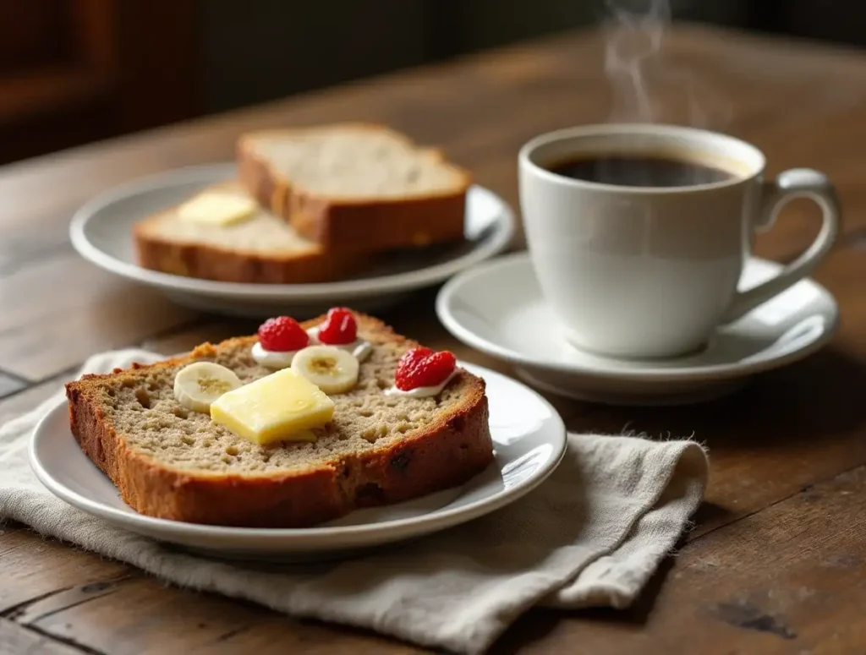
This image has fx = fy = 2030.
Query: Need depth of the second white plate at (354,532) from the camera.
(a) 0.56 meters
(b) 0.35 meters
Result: (a)
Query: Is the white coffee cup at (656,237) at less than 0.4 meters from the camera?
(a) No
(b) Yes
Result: (a)
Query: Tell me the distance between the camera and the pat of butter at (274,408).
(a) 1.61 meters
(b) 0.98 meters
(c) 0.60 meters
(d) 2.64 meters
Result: (c)
